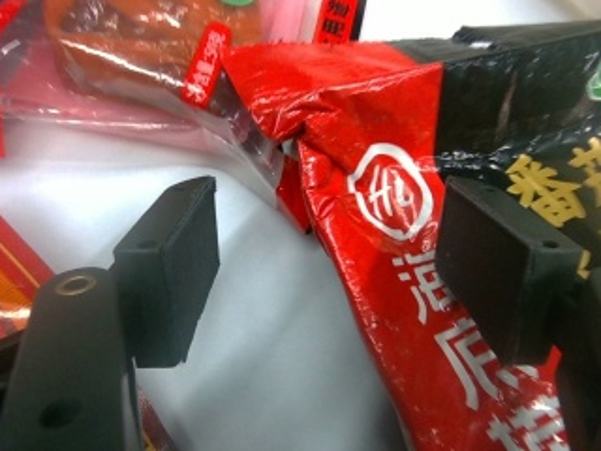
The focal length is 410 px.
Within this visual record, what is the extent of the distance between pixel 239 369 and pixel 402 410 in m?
0.04

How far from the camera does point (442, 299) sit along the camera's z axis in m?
0.09

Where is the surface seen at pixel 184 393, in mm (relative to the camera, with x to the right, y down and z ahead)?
(-28, 41, 100)

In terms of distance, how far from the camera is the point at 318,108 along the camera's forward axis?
3.84 inches

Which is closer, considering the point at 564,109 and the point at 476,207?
the point at 476,207

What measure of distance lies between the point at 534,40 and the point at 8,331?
0.15 meters

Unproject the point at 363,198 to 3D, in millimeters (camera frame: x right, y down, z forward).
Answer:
(16, -7, 102)

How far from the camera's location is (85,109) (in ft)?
0.34

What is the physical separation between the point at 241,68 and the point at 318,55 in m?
0.02

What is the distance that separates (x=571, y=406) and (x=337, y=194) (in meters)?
0.06

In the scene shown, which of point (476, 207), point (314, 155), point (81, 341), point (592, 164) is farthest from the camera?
point (592, 164)

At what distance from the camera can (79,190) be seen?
112mm

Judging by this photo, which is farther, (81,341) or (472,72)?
(472,72)

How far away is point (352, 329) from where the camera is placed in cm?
11.2

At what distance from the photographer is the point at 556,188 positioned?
117mm

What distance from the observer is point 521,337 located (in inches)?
2.75

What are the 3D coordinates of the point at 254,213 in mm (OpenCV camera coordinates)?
(-13, -4, 118)

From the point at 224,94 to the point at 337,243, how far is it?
48 millimetres

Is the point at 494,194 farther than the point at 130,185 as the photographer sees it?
No

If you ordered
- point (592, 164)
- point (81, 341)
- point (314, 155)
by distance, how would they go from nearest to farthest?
point (81, 341), point (314, 155), point (592, 164)

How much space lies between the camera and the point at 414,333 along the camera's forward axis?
0.09 m

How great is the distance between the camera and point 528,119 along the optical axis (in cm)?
12.0
